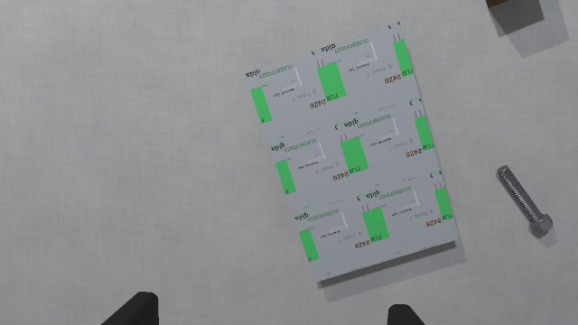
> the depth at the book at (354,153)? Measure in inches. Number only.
14.6
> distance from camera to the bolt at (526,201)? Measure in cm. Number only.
38.5
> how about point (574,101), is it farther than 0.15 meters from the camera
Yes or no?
yes
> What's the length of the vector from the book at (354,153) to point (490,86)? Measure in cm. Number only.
13.2
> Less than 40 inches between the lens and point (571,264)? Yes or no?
yes
